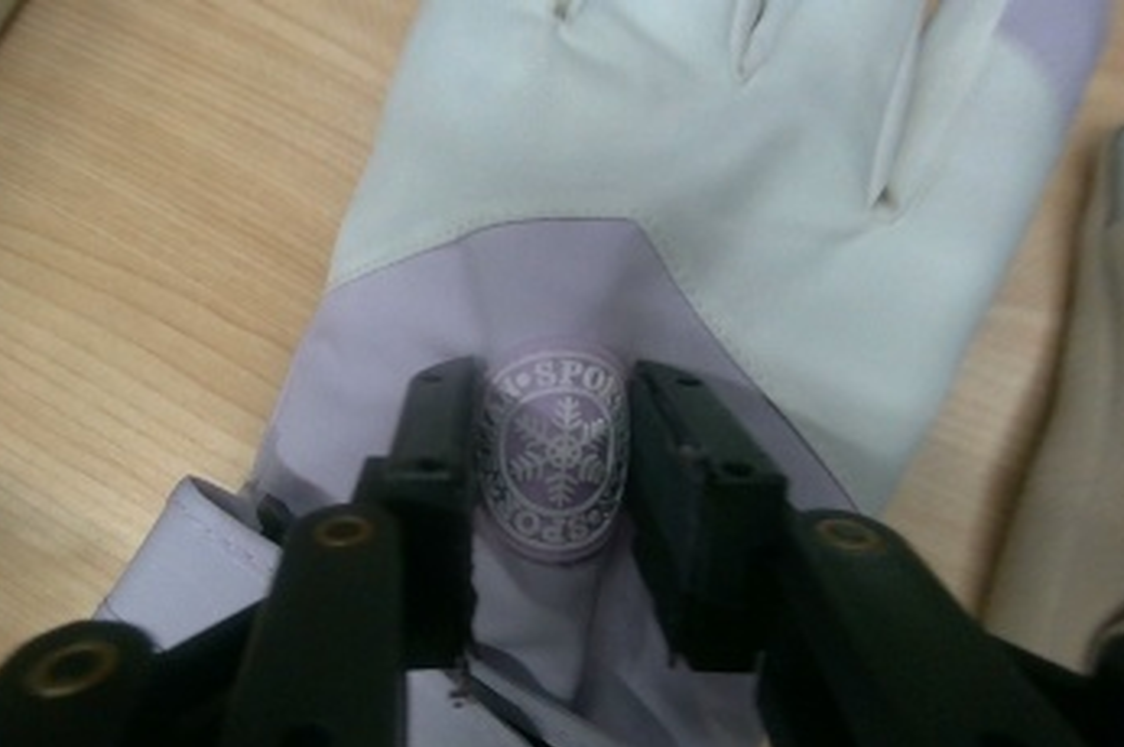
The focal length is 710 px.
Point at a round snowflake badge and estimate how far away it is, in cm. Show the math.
Location: (550, 446)
Endpoints: (552, 352), (552, 560)
Span in pixels = 560 - 352 = 208 px
Actual span ≈ 3.1 cm
Distance = focal length · actual span / span in pixels = 710 · 3.1 / 208 = 10.6 cm
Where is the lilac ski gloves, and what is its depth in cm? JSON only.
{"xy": [703, 180], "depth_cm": 12.2}
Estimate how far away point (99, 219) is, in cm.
20.4
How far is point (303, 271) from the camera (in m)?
0.190
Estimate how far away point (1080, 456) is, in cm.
15.1
